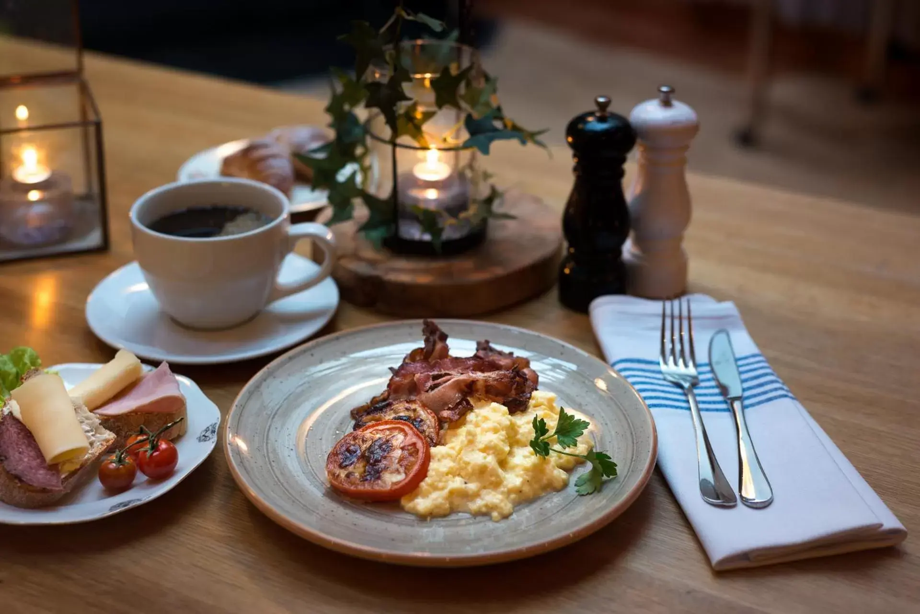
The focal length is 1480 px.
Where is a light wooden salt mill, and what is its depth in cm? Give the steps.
Pixel: (660, 198)
Edge pixels: (654, 297), (667, 86)
Size in the image = sqrt((667 - 654)^2 + (297 - 86)^2) = 211 px
Physical size: about 15.7 cm
Distance from the camera = focal length * physical size / size in the image = 1480 * 15.7 / 211 = 110.1 cm
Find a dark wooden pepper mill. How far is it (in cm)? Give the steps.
Pixel: (596, 208)
Edge pixels: (587, 309), (603, 96)
Size in the image = sqrt((603 - 587)^2 + (309 - 96)^2) = 214 px
Physical size: about 15.6 cm
Distance from the camera = focal length * physical size / size in the image = 1480 * 15.6 / 214 = 107.9 cm
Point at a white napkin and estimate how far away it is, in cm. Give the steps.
Pixel: (776, 435)
Edge pixels: (604, 297), (845, 551)
Size in the image = sqrt((845 - 604)^2 + (551 - 297)^2) = 350 px
Physical size: about 21.8 cm
Distance from the camera = focal length * physical size / size in the image = 1480 * 21.8 / 350 = 92.2 cm
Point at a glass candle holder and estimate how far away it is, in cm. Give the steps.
Pixel: (429, 156)
Edge pixels: (423, 40), (434, 252)
Size in the image = sqrt((434 - 423)^2 + (252 - 40)^2) = 212 px
Physical size: about 16.1 cm
Distance from the camera = focal length * physical size / size in the image = 1480 * 16.1 / 212 = 112.4 cm
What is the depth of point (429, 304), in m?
1.09
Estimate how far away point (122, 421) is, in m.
0.91
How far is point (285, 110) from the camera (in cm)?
146.9
